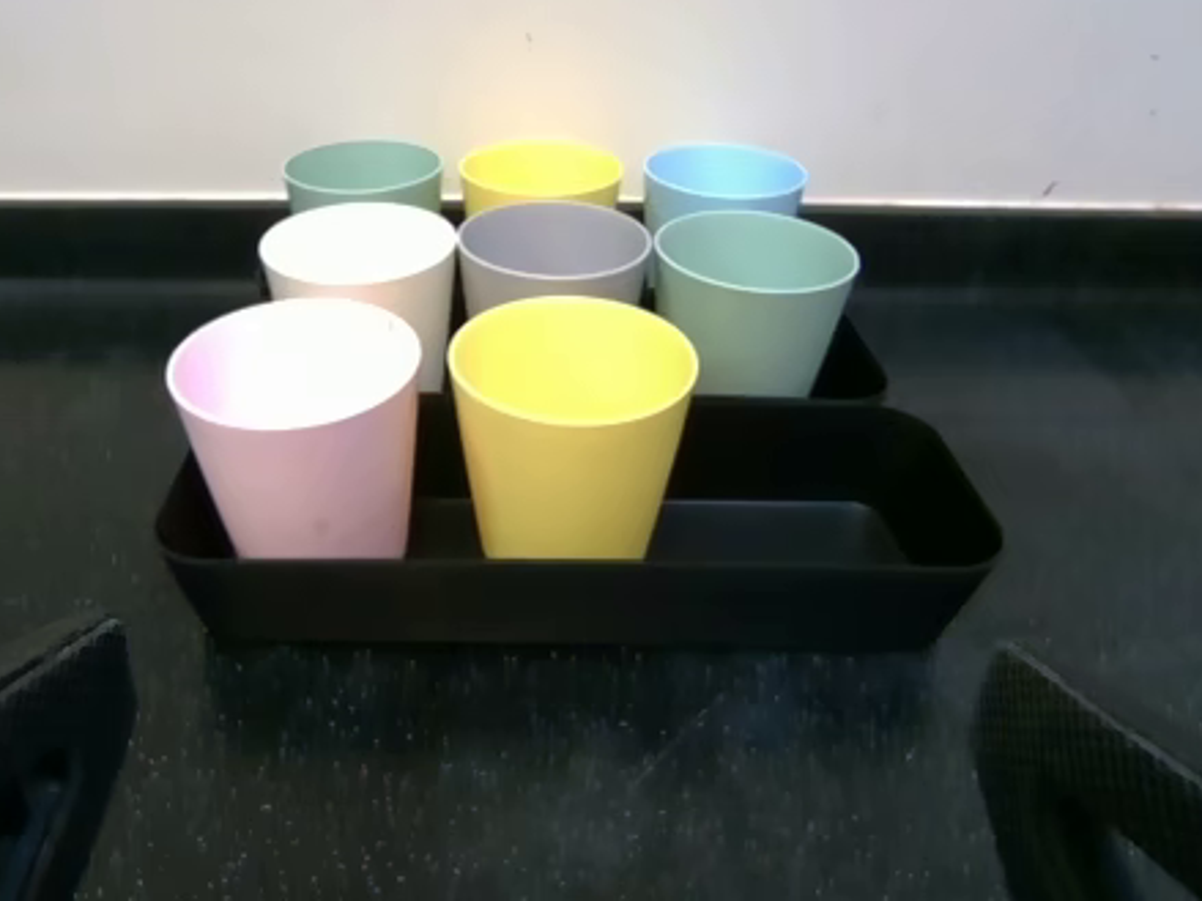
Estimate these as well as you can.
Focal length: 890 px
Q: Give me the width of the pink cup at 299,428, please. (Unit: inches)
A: 2.6 inches
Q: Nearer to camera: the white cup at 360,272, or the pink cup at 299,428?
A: the pink cup
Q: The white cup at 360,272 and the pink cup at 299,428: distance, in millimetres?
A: 116 millimetres
